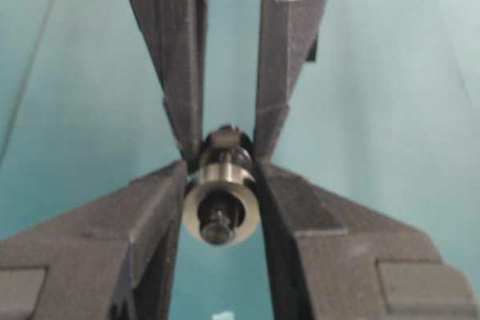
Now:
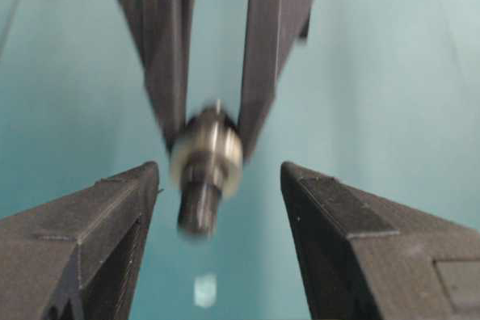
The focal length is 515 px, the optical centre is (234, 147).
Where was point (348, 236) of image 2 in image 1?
on the gripper
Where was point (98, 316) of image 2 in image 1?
on the gripper
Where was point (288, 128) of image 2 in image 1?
[302, 147]
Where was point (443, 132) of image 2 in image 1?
[454, 146]
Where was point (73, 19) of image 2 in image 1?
[94, 52]
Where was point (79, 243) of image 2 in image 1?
on the gripper
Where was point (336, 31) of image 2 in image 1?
[345, 55]
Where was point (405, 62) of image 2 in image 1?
[413, 81]
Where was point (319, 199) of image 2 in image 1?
on the gripper
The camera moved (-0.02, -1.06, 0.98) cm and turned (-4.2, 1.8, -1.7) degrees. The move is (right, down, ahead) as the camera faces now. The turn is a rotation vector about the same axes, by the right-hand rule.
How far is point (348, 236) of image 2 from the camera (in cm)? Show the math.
Same point in image 1: it moves with the camera, so can't triangulate
Estimated depth ≈ 9.5 cm
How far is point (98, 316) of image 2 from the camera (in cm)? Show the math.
Same point in image 1: it moves with the camera, so can't triangulate
Estimated depth ≈ 12.2 cm
